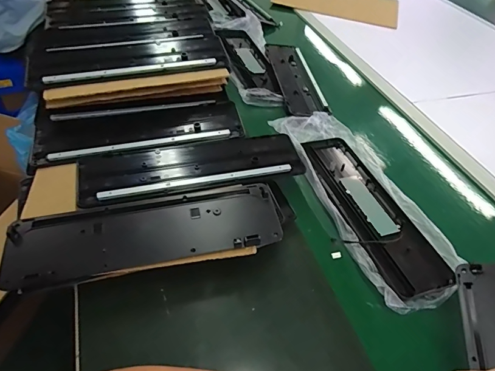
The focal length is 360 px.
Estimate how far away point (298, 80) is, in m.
0.919
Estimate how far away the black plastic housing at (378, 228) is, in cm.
64.1
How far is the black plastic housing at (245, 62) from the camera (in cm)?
98.0
